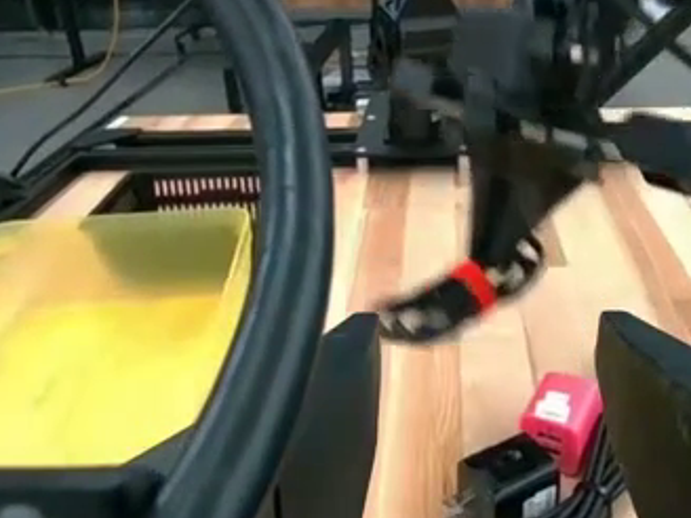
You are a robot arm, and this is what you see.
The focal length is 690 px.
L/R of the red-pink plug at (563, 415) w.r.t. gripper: Right.
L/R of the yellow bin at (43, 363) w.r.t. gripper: Left.
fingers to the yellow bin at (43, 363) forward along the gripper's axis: 28 cm.
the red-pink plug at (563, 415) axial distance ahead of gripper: 20 cm.
